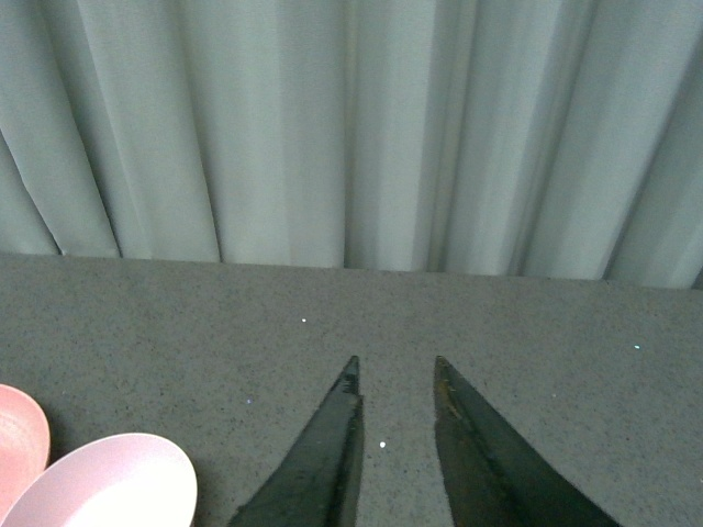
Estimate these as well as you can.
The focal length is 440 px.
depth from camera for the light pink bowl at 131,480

33.6 cm.

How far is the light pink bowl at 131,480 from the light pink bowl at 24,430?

12.2 cm.

